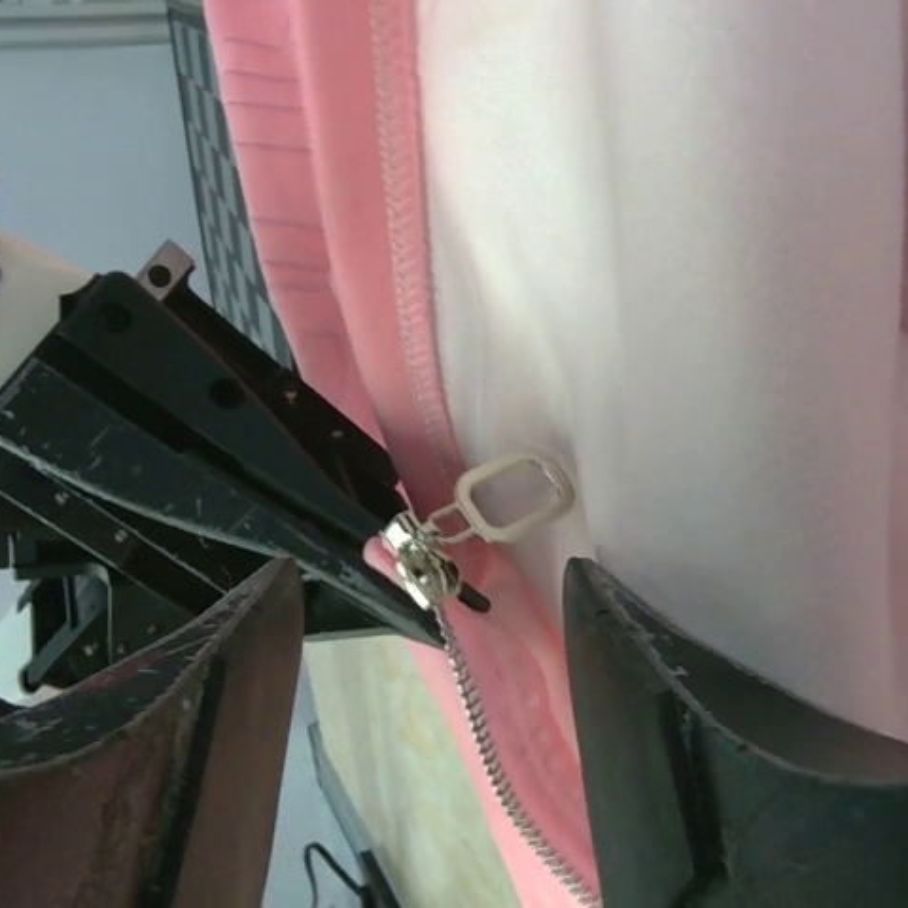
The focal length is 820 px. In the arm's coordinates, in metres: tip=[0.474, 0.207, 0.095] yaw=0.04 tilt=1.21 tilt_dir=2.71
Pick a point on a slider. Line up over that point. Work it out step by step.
Slider: pixel (420, 558)
Going straight down, the gripper lands at: (578, 540)
Gap right in the picture ≈ -0.025 m
Gap up in the picture ≈ -0.012 m
Picture right, in the arm's axes = (cos(yaw), sin(yaw)) = (cos(0.04), sin(0.04)) = (0.999, 0.040)
Picture up, in the arm's axes = (-sin(yaw), cos(yaw)) = (-0.040, 0.999)
Move = gap right × picture right + gap up × picture up = -0.025 × (0.999, 0.040) + (-0.012) × (-0.040, 0.999) = (-0.024, -0.013) m
New position = tip + move = (0.474, 0.207) + (-0.024, -0.013) = (0.450, 0.194) m
Length of the move = √((-0.024)² + (-0.013)²) = 0.027 m
Lined up to begin with (within 0.02 m)? 0.027 ≥ 0.02, so no
